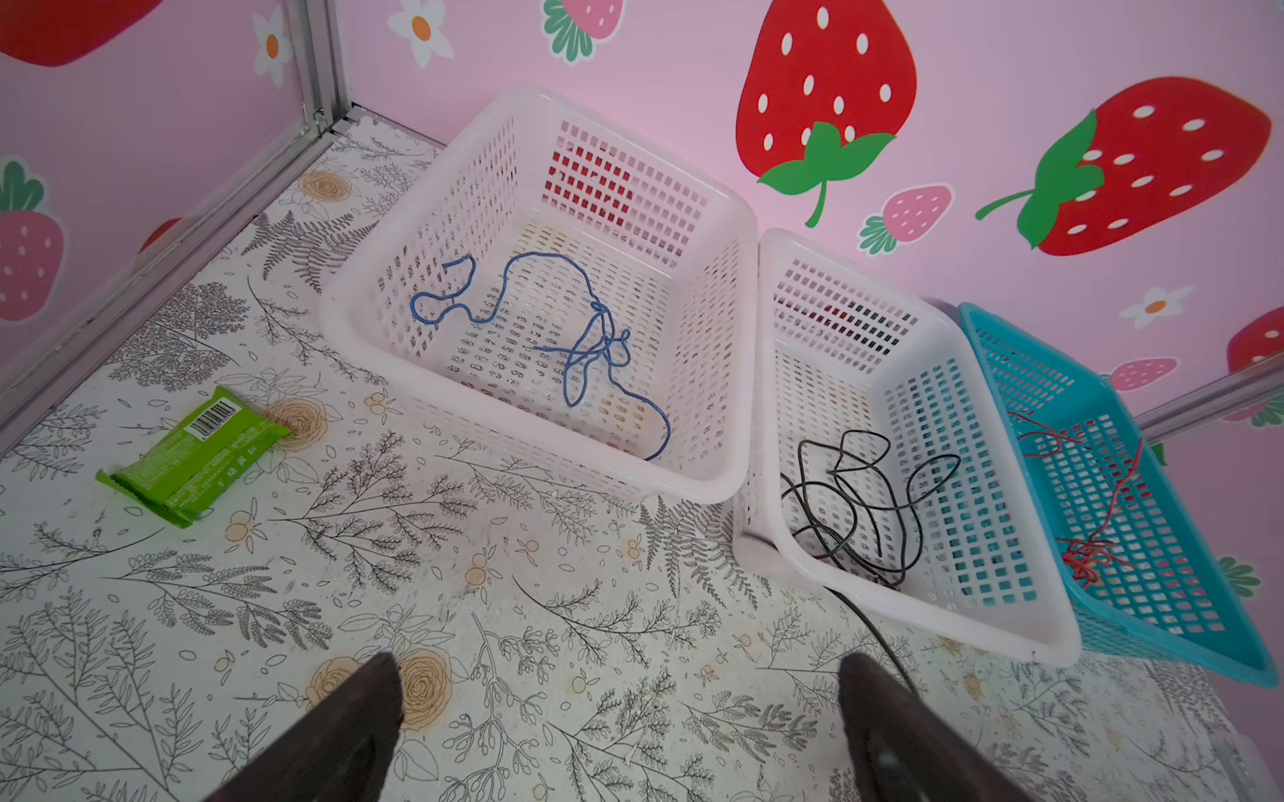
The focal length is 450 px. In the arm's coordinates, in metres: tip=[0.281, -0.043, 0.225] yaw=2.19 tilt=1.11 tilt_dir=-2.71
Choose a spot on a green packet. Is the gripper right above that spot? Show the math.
Green packet: at (225, 436)
Where the gripper would land: (489, 732)
Error right in the image ~ -0.181 m
Error up in the image ~ 0.141 m
Image right, in the arm's axes = (cos(yaw), sin(yaw)) = (cos(2.19), sin(2.19)) = (-0.580, 0.814)
Image up, in the arm's axes = (-sin(yaw), cos(yaw)) = (-0.814, -0.580)
Move = error right * image right + error up * image up = -0.181 * (-0.580, 0.814) + 0.141 * (-0.814, -0.580) = (-0.010, -0.229) m
Target = tip + move = (0.281, -0.043) + (-0.010, -0.229) = (0.271, -0.272) m
Distance to move = sqrt((-0.010)**2 + (-0.229)**2) = 0.229 m
Lined up (within 0.02 m)? 0.229 >= 0.02, so no
